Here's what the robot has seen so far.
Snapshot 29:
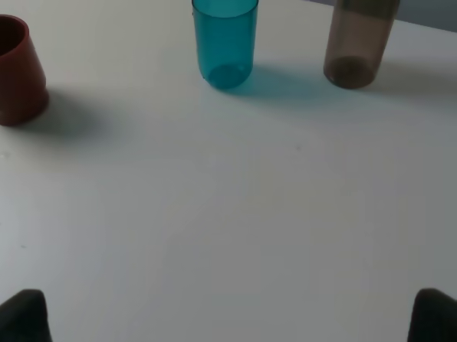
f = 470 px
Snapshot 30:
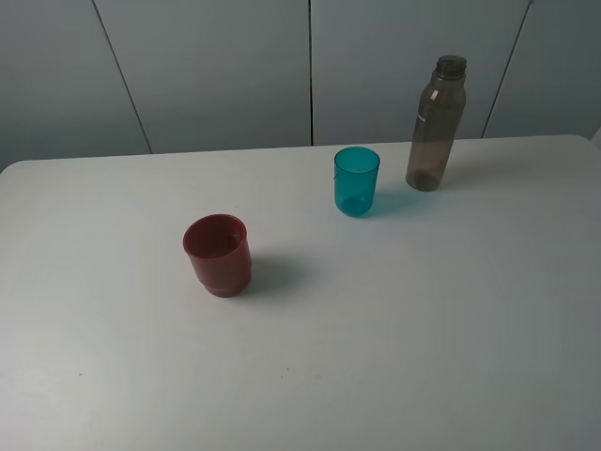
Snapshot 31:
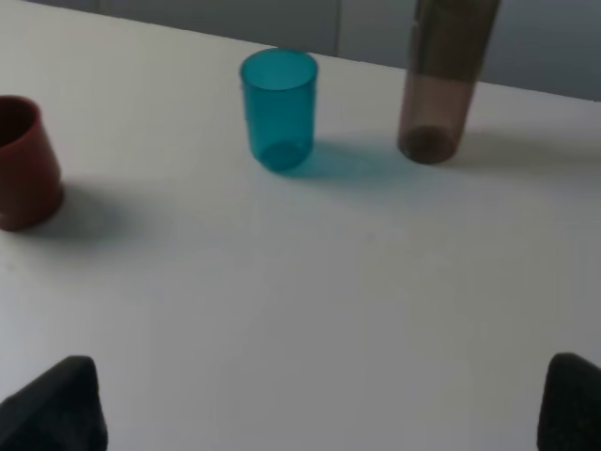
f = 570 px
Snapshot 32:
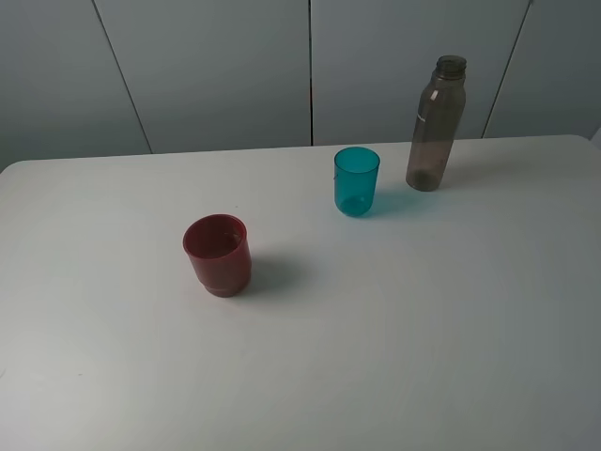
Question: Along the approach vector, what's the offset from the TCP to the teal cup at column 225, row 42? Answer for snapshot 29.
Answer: roughly 31.6 centimetres

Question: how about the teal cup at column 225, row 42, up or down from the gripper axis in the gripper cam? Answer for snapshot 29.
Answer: up

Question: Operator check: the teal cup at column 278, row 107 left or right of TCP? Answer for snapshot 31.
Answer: left

